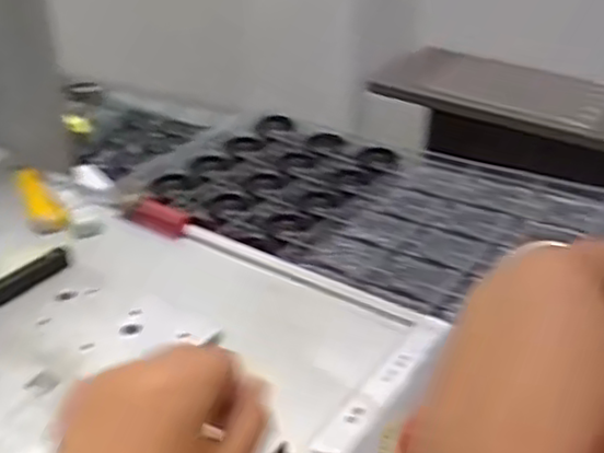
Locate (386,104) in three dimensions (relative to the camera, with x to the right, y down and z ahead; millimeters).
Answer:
(196, -282, 1772)

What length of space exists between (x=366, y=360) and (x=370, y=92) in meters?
1.357

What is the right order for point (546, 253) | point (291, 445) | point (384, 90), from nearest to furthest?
point (546, 253), point (291, 445), point (384, 90)

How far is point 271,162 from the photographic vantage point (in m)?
0.856

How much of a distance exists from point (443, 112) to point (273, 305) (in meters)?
1.196

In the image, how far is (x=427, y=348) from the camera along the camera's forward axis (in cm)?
50.7

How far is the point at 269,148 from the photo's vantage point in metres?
0.883

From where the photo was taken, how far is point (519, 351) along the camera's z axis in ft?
0.941

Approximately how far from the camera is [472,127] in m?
1.597

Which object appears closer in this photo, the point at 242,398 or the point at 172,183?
the point at 242,398

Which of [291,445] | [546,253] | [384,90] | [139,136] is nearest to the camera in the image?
[546,253]

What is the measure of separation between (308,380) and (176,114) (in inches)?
32.68

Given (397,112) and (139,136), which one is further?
(397,112)

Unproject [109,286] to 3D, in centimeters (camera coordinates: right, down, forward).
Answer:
(-13.1, 4.1, 52.0)

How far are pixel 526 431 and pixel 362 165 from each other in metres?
0.612

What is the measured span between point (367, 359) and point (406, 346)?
3.0cm

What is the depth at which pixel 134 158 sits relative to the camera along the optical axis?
1.079 m

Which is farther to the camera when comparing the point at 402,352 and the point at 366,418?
the point at 402,352

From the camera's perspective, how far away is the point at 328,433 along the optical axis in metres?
0.442

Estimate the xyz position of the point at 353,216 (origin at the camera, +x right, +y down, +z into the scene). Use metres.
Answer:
(0.051, -0.010, 0.754)

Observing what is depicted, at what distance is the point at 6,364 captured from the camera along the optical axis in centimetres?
43.5

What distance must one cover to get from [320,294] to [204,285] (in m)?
0.085

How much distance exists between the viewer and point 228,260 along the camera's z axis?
596 mm
